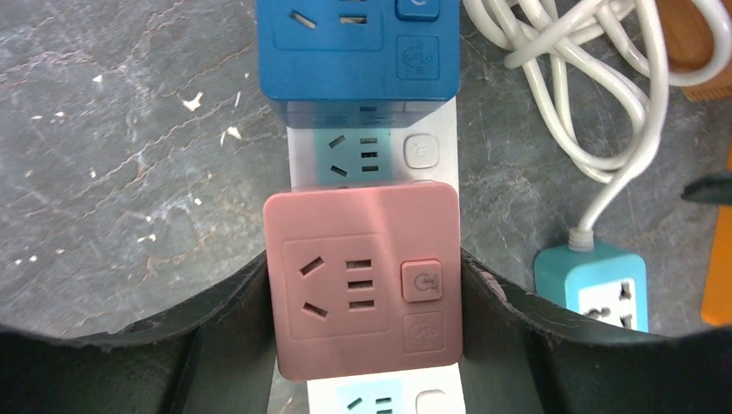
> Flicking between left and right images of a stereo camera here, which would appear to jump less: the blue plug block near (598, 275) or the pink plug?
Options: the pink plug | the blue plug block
the blue plug block
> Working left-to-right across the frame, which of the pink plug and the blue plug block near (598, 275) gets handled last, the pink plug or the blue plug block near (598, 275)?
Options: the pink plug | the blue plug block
the blue plug block
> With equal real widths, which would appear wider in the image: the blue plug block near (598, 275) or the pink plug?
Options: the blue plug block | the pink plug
the pink plug
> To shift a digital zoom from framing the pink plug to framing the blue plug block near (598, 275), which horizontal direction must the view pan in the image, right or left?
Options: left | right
right
